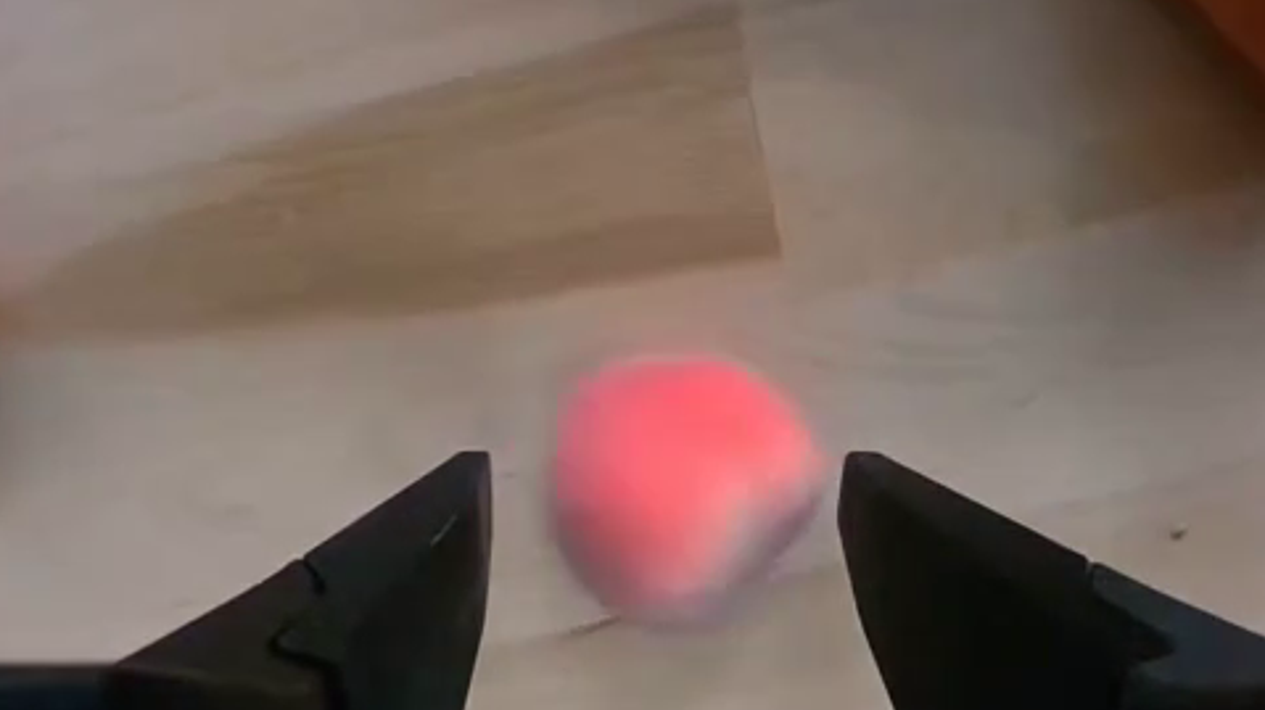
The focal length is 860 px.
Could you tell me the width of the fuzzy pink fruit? approximately 40 mm
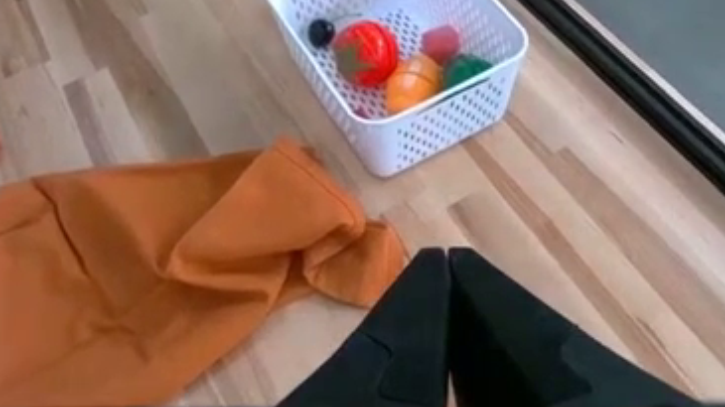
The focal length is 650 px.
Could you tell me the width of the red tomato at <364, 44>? approximately 50 mm
